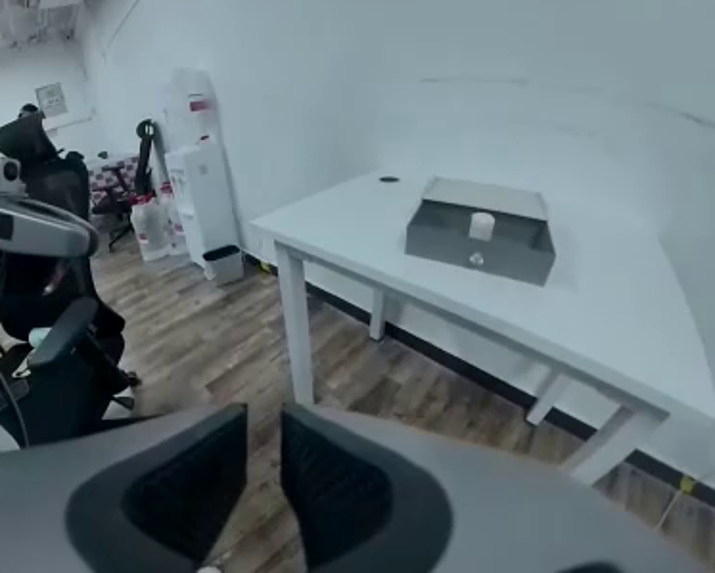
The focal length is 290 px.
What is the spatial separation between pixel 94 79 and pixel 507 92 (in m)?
4.720

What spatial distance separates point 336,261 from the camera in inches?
20.48

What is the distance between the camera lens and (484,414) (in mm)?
1075

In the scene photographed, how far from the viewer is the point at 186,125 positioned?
127.0 centimetres

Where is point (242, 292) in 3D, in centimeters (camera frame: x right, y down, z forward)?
(-65.8, 4.0, 158.4)

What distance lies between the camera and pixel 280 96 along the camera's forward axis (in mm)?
1074

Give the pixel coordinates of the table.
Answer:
[606,315]

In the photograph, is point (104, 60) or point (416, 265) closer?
point (416, 265)

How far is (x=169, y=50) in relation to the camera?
4.160 feet

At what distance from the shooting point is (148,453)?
0.189 ft

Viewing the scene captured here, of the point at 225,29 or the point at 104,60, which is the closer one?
the point at 225,29

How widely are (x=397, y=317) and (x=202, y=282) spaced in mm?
1206

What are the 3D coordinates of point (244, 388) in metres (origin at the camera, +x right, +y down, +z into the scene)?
(-0.436, 0.422, 1.079)

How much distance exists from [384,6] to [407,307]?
3.554 ft

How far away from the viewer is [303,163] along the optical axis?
1.194 m

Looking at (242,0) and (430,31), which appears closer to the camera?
(430,31)

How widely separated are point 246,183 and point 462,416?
5.016ft

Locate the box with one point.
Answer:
(480, 236)

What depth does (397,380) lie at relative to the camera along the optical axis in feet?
3.892
